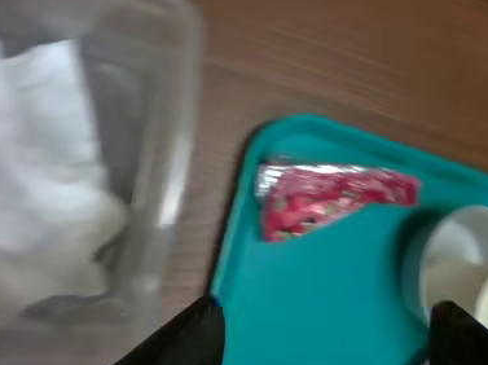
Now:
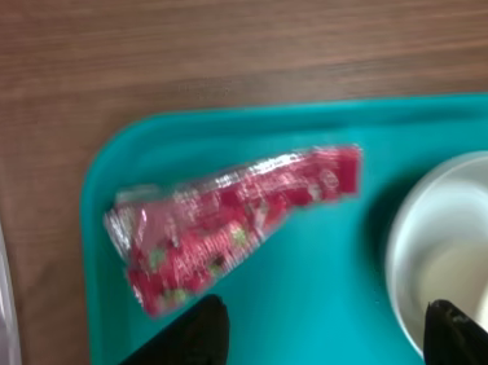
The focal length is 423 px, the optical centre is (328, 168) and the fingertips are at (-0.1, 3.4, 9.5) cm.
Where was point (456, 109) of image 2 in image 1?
[469, 178]
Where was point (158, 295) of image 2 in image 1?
[273, 229]
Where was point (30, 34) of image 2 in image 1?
[235, 28]
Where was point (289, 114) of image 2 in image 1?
[378, 143]
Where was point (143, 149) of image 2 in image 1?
[293, 132]
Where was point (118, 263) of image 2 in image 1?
[252, 199]
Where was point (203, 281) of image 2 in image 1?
[299, 230]
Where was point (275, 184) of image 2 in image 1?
[368, 184]
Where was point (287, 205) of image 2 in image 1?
[369, 200]
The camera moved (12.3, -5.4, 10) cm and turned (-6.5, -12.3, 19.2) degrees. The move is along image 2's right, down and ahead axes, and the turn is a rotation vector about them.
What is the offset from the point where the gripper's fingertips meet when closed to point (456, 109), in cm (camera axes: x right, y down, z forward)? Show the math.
Match in image 1: (469, 178)
Lens distortion: small
Without the rotation = (469, 178) rotated by (6.5, 12.3, -19.2) degrees = (566, 60)
Parallax in x = 566 - 456 = 110 px
Pixels from centre = 566 - 328 = 238 px
Depth = (focal length * move right - pixels from centre * move ahead) / parallax = (423 * 12.3 - 238 * 10) / 110 = (5202.9 - 2380) / 110 = 2822.9 / 110 = 25.7 cm
Right of the camera = (x - centre x) * depth / focal length = (456 - 328) * 25.7 / 423 = 7.8 cm
Down from the camera = (y - centre y) * depth / focal length = (109 - 168) * 25.7 / 423 = -3.6 cm
Offset = (right, down, depth) - fingertips = (7.8, -3.6, 25.7) - (-0.1, 3.4, 9.5) = (7.9, -7.0, 16.2) cm
Between the fingers? no
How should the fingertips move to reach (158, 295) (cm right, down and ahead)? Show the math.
Match in image 1: (273, 229)
Lens distortion: small
Without the rotation = (273, 229) rotated by (6.5, 12.3, -19.2) degrees = (378, 181)
Parallax in x = 378 - 158 = 220 px
Pixels from centre = 378 - 328 = 50 px
Depth = (focal length * move right - pixels from centre * move ahead) / parallax = (423 * 12.3 - 50 * 10) / 220 = (5202.9 - 500) / 220 = 4702.9 / 220 = 21.4 cm
Right of the camera = (x - centre x) * depth / focal length = (158 - 328) * 21.4 / 423 = -8.6 cm
Down from the camera = (y - centre y) * depth / focal length = (295 - 168) * 21.4 / 423 = 6.4 cm
Offset = (right, down, depth) - fingertips = (-8.6, 6.4, 21.4) - (-0.1, 3.4, 9.5) = (-8.5, 3.0, 11.9) cm
Between the fingers? no
